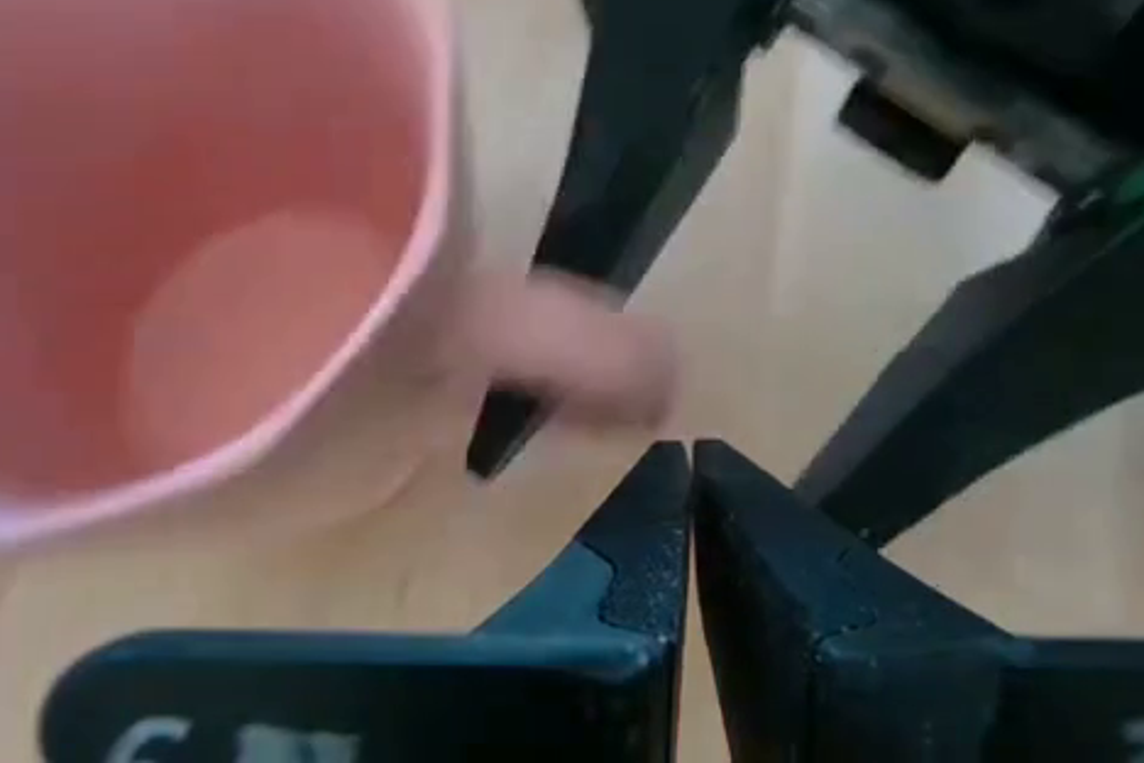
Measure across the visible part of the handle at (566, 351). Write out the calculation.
True size ≈ 1.7 cm
Endpoints: (545, 405), (593, 287)
Size in pixels = sqrt((593 - 545)^2 + (405 - 287)^2) = 127 px
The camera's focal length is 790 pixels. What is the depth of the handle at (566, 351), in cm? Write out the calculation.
Distance from the camera = focal length * true size / size in pixels = 790 * 1.7 / 127 = 10.6 cm
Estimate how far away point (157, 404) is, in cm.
16.3
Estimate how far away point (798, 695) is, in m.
0.06
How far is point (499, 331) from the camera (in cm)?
9.9
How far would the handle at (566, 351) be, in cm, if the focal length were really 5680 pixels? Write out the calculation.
Distance from the camera = focal length * true size / size in pixels = 5680 * 1.7 / 127 = 76.0 cm
